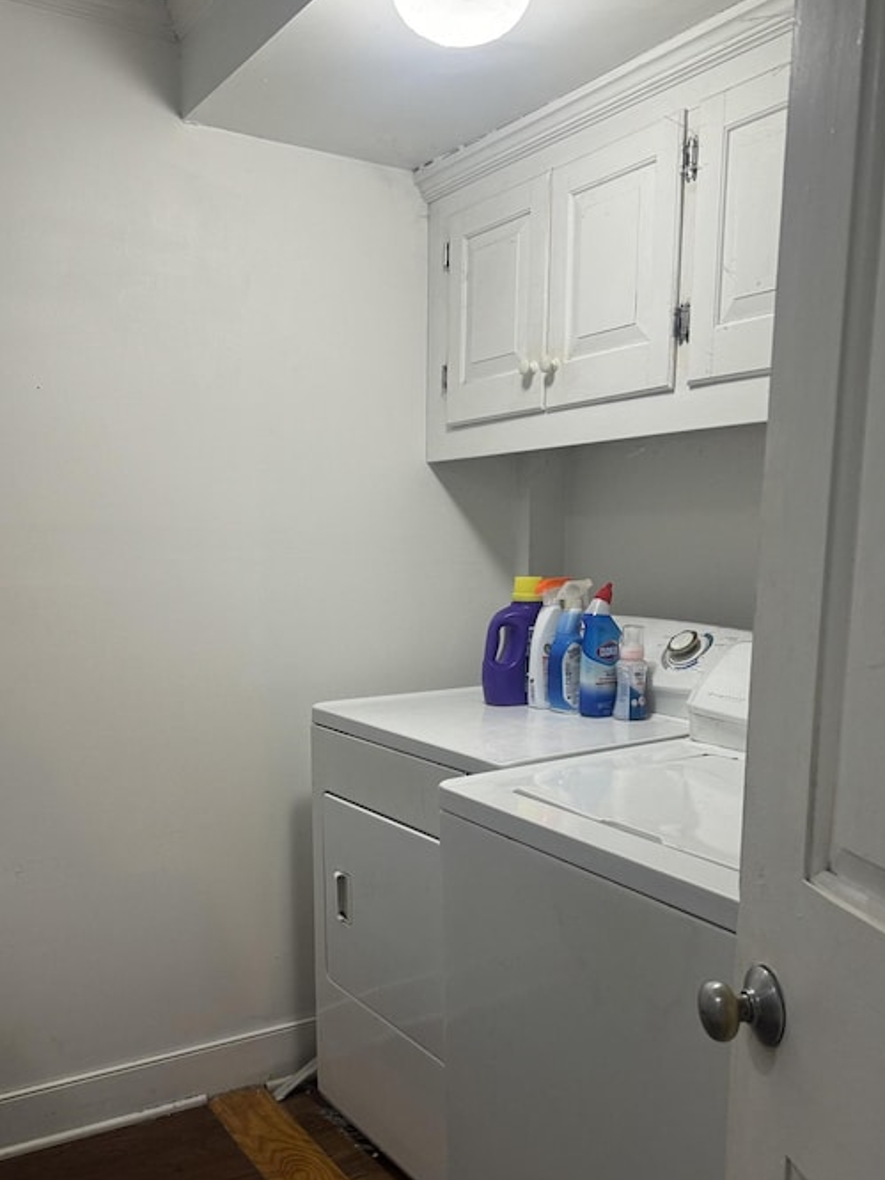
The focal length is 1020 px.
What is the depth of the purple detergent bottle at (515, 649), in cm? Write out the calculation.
Endpoints: (520, 575), (500, 707)
Actual size ≈ 29.8 cm
Apparent size = √((520 − 500)² + (707 − 575)²) = 134 px
Depth = focal length × actual size ÷ apparent size = 1020 × 29.8 ÷ 134 = 226.8 cm
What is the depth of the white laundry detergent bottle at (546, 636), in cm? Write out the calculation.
Endpoints: (553, 579), (533, 708)
Actual size ≈ 28.3 cm
Apparent size = √((553 − 533)² + (708 − 579)²) = 131 px
Depth = focal length × actual size ÷ apparent size = 1020 × 28.3 ÷ 131 = 220.4 cm
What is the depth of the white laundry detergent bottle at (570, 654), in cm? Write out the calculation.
Endpoints: (573, 580), (560, 712)
Actual size ≈ 28.0 cm
Apparent size = √((573 − 560)² + (712 − 580)²) = 133 px
Depth = focal length × actual size ÷ apparent size = 1020 × 28.0 ÷ 133 = 214.7 cm
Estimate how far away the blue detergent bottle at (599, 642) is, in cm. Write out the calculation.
Endpoints: (605, 583), (594, 718)
Actual size ≈ 27.8 cm
Apparent size = √((605 − 594)² + (718 − 583)²) = 135 px
Depth = focal length × actual size ÷ apparent size = 1020 × 27.8 ÷ 135 = 210.0 cm
